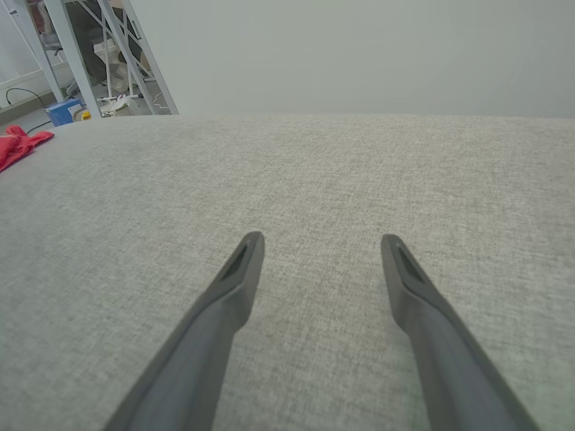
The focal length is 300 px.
**Question:** Calculate the distance from the surface at [115, 215] to the surface at [67, 39]. Report lengths in centimetres.
**Answer:** 104 cm.

**Question:** Guess how far the surface at [67, 39] is from the lens. Report lengths in centimetres.
**Answer:** 89 cm.

**Question:** How far is the surface at [572, 226] from me, looking through this camera? Report lengths in centimetres.
**Answer:** 10 cm.

